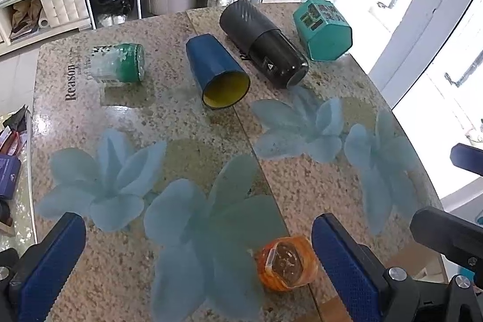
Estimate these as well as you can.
### From the camera's view, the black flask is not on which side of the green jar: left or right?
left

### Would the small orange cup at (287, 262) lead if the small orange cup at (287, 262) and the green jar got reeled in toward the camera together?
yes

### Is it false that the black flask is closer to the camera than the small orange cup at (287, 262)?
yes

### Which way would a fan aimed from the green jar at the black flask push the air, right or left as seen by the camera?
right

